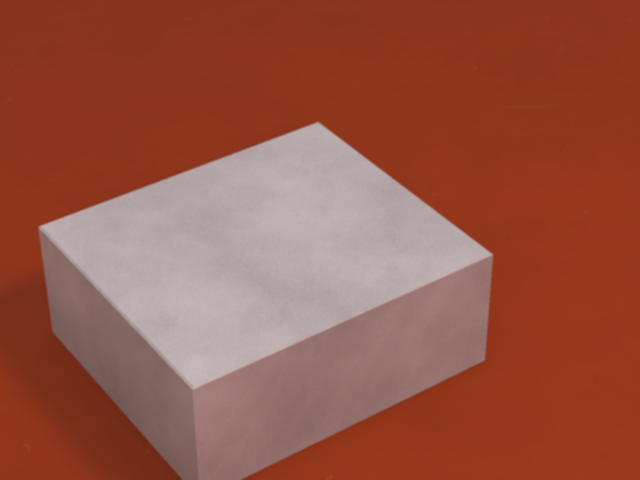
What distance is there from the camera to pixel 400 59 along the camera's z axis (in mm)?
824

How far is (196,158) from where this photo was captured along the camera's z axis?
0.75m

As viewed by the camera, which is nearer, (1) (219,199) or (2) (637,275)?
(1) (219,199)

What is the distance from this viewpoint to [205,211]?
0.62 meters

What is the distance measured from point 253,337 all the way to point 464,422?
0.10 m

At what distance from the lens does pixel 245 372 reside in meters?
0.55

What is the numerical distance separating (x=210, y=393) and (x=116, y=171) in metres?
0.23

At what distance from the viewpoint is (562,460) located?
58.2 cm

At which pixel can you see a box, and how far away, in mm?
(265, 301), 571 mm

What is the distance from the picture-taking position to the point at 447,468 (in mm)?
578

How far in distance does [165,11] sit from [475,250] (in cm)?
33.5

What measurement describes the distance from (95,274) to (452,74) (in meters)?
0.29

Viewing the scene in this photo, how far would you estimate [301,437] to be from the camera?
1.908 feet

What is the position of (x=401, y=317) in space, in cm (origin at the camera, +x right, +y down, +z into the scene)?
(3.0, 2.9, 58.1)

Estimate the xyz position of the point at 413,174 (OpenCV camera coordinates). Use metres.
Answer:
(0.044, -0.031, 0.736)

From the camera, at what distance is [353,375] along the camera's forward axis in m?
0.58

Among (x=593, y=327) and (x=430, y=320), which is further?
(x=593, y=327)
